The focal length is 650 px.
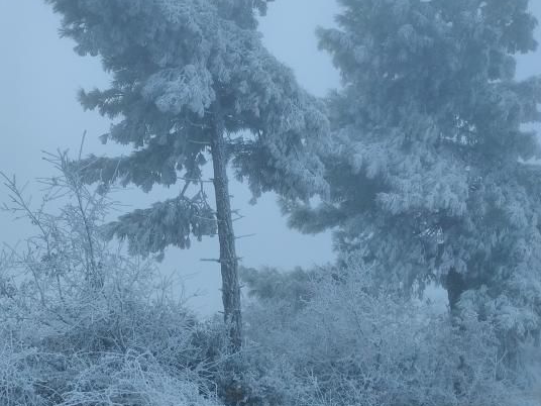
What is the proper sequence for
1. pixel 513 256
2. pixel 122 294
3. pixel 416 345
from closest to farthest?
pixel 122 294, pixel 416 345, pixel 513 256

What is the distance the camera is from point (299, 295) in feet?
48.9

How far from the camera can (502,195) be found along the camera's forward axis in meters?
15.1

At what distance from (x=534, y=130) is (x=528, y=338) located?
4951 mm

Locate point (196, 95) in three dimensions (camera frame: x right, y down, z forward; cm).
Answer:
(-116, -168, 1002)

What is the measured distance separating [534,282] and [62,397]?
37.4 ft

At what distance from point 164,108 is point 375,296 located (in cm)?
597

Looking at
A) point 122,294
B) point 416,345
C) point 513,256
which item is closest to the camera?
point 122,294

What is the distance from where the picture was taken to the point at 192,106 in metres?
9.93

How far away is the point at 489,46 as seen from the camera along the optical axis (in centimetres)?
1582

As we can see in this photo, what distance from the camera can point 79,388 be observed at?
6299mm

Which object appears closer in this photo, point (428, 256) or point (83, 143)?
point (83, 143)

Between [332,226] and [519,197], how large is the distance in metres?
4.41

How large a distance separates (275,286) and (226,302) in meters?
4.79

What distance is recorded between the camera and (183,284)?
9.14 meters

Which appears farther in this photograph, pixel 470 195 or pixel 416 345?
pixel 470 195

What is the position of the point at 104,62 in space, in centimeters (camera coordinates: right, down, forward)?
(-306, -261, 1162)

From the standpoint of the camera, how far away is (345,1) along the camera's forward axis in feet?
55.5

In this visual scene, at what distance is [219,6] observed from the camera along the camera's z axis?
39.9 ft

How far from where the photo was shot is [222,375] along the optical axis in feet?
29.5

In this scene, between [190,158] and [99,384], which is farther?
[190,158]

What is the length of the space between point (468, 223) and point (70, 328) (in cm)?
1033

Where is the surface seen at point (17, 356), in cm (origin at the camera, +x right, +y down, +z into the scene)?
(-237, 144, 583)
